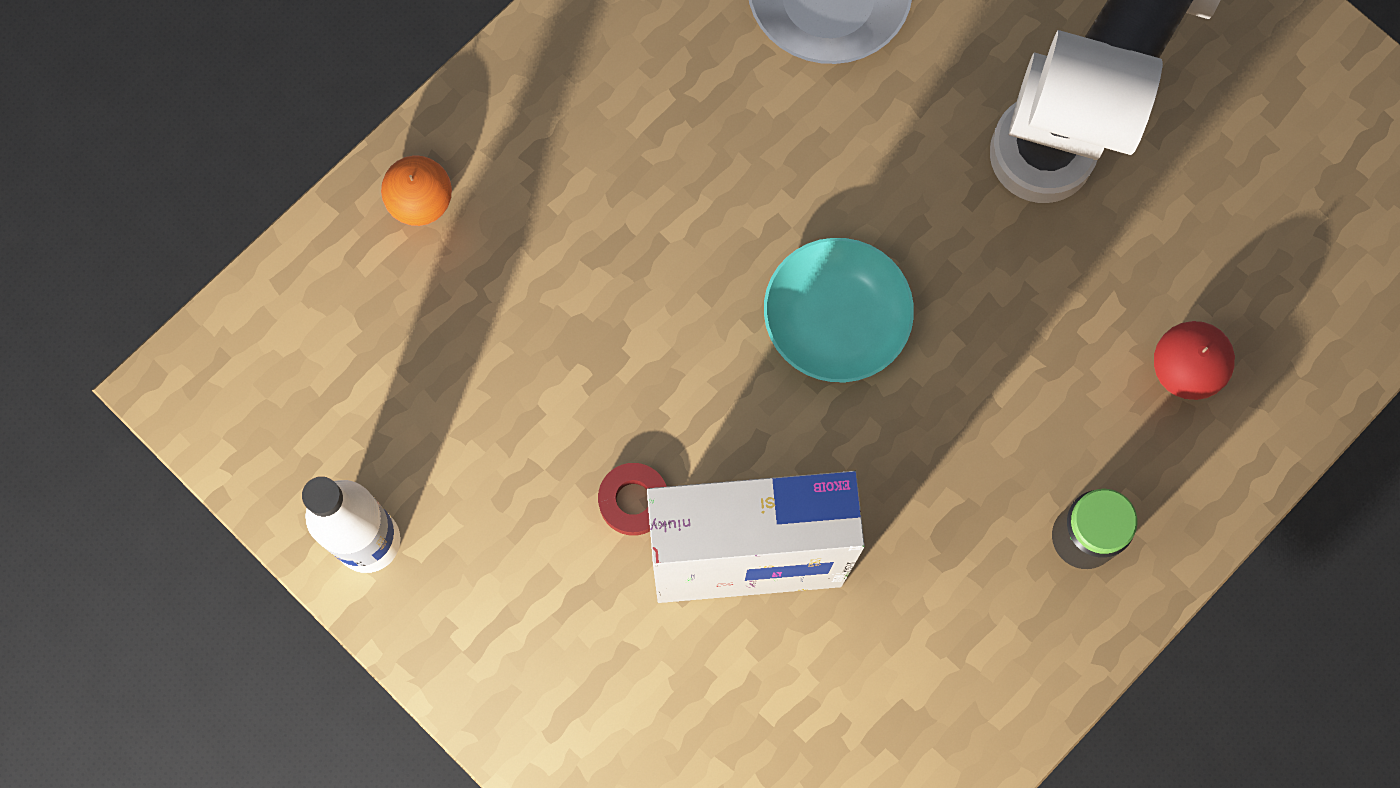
What depth would a depth sensor at the camera report for the bowl seen at [838, 310]?
(A) 9 ft (B) 6 ft
Answer:
(B)
Depth of the jar from the viewer?
(A) 22 ft (B) 3 ft (C) 11 ft (D) 5 ft
Answer:
(D)
How far is the bottle seen at [350, 524] away from the jar seen at [1094, 528]?
(A) 3 ft (B) 2 ft
Answer:
(B)
